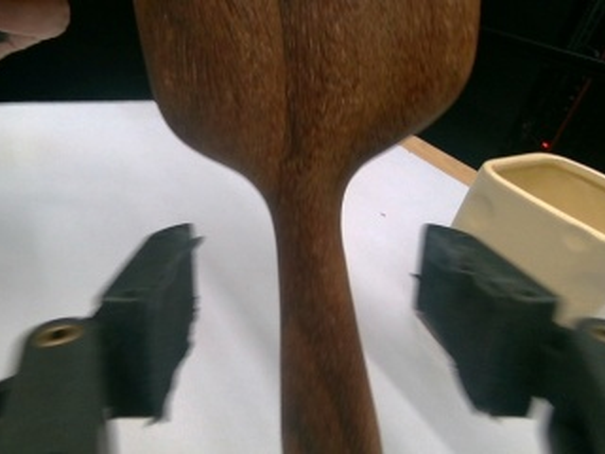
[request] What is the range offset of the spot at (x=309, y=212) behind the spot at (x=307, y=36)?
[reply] Around 2.7 centimetres.
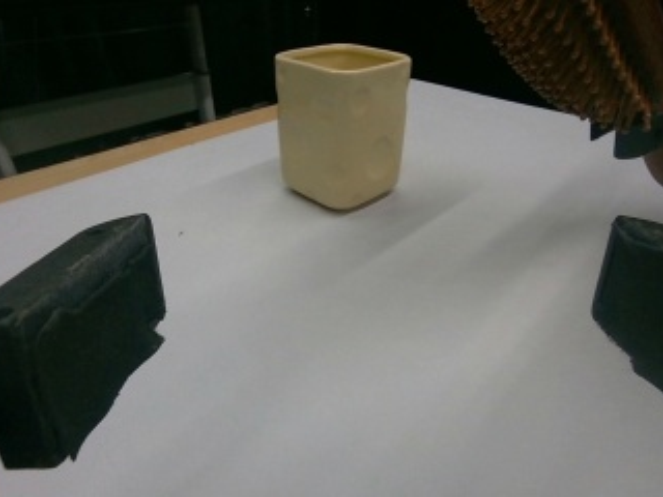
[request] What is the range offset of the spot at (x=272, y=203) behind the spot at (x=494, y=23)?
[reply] Around 19.1 centimetres.
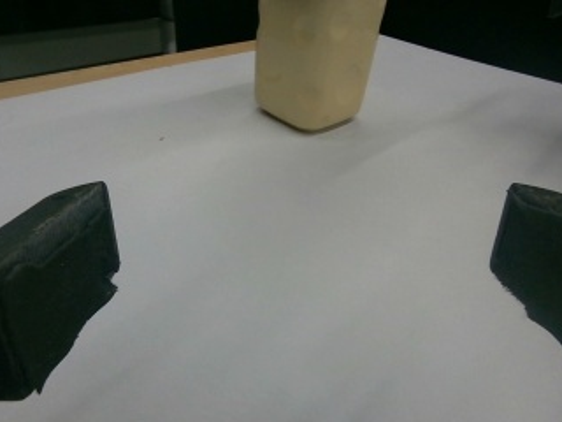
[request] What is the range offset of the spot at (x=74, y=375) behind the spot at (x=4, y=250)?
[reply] Around 8.9 centimetres.
